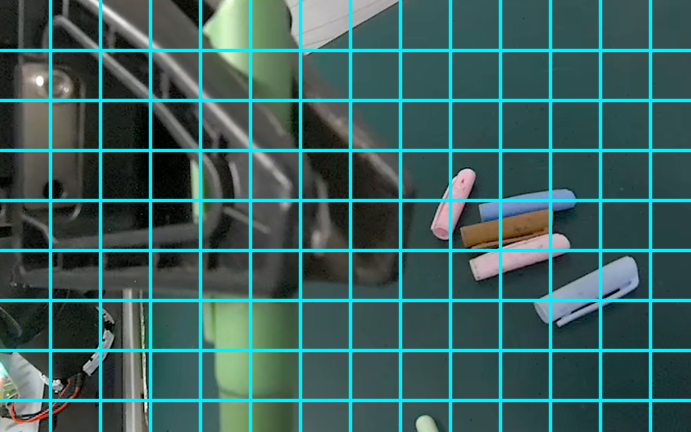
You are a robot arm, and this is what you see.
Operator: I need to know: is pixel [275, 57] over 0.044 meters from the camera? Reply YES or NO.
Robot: YES
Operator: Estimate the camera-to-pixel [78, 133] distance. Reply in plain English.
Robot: 0.098 meters or so.
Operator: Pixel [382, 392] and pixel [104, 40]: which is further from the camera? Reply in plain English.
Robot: Farther: pixel [382, 392]
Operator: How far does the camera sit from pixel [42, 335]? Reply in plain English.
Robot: Roughly 0.361 meters.
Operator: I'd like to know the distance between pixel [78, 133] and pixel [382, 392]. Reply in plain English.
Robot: 0.272 meters or so.
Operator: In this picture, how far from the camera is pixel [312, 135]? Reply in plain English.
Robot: It's 0.081 meters away.
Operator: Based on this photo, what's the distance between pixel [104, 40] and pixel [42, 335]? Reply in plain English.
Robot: ~0.350 meters
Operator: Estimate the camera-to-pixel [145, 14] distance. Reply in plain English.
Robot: Estimated at 0.080 meters.
